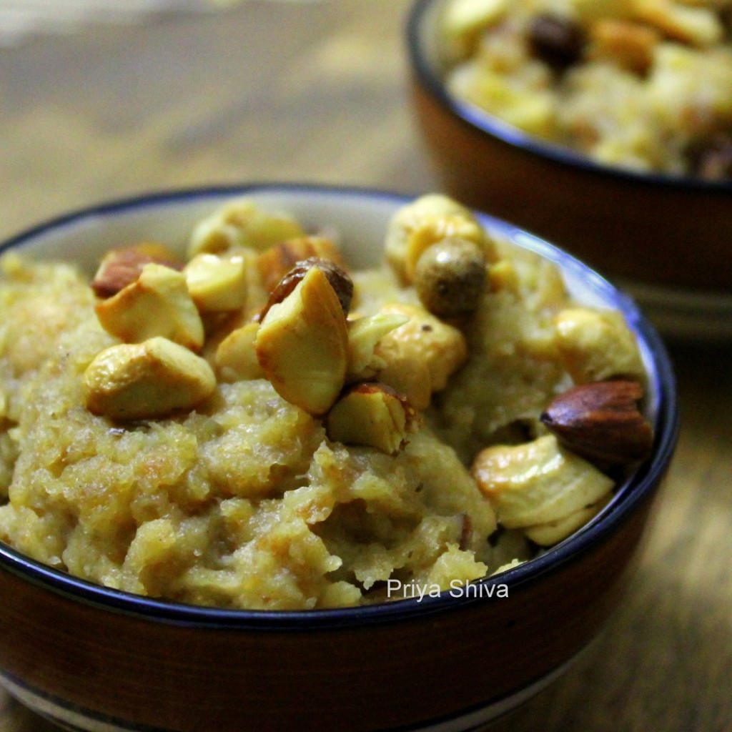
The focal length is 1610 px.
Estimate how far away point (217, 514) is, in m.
0.185
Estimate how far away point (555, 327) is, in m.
0.211
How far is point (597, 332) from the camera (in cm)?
20.7
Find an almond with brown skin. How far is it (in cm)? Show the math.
Position in the image: (601, 423)
Edge pixels: (548, 407), (652, 436)
Span in pixels = √((652 − 548)² + (436 − 407)²) = 108 px
Real span ≈ 1.3 cm
Distance = focal length × real span / span in pixels = 1610 × 1.3 / 108 = 19.4 cm
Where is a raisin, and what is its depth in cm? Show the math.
Position in the image: (556, 40)
Edge pixels: (530, 23), (581, 56)
Span in pixels = √((581 − 530)² + (56 − 23)²) = 61 px
Real span ≈ 1.2 cm
Distance = focal length × real span / span in pixels = 1610 × 1.2 / 61 = 31.7 cm
